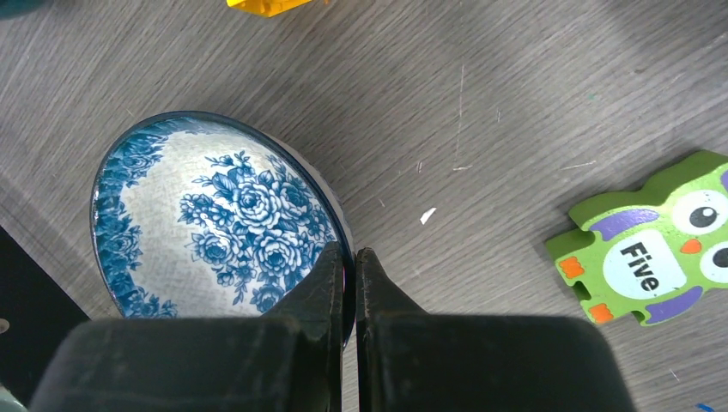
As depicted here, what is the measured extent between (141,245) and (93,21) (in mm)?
114

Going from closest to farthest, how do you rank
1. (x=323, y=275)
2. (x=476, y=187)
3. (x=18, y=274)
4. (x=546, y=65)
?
(x=323, y=275) < (x=546, y=65) < (x=476, y=187) < (x=18, y=274)

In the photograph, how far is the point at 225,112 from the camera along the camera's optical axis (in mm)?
181

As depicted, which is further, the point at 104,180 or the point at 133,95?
the point at 133,95

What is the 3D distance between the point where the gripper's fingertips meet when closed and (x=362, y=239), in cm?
3.8

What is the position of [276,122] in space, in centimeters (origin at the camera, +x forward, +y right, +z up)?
(17.6, -4.0, 4.2)

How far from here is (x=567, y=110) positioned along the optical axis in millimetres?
148

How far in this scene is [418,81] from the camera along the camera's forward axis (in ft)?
0.51

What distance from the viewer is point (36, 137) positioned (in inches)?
8.33

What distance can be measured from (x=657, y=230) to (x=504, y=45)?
9.1 centimetres

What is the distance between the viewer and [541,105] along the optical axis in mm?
149

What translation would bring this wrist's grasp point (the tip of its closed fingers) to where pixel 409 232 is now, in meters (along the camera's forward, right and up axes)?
(0.031, 0.027, 0.008)

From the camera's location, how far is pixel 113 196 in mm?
155

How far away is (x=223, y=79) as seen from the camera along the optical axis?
175 mm

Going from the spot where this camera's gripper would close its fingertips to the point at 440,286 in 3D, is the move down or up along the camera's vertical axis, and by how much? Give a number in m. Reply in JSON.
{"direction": "down", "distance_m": 0.020}

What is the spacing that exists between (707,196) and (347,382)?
7.53 inches

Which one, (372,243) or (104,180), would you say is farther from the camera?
(372,243)

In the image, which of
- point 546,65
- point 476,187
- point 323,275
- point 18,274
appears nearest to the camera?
point 323,275

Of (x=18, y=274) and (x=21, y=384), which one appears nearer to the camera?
(x=21, y=384)

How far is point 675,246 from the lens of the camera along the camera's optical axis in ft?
0.45

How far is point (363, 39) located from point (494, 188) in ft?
0.28

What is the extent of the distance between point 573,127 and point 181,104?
18.0cm

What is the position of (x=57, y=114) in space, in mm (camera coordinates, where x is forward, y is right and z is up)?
(203, -167, 53)

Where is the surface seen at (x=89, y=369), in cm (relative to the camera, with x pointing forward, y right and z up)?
(3.1, -2.3, -1.4)

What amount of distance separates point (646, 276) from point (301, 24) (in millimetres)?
175

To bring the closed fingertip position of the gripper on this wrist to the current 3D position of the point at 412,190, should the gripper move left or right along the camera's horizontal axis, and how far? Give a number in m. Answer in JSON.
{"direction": "right", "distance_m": 0.028}

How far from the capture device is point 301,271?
0.541 feet
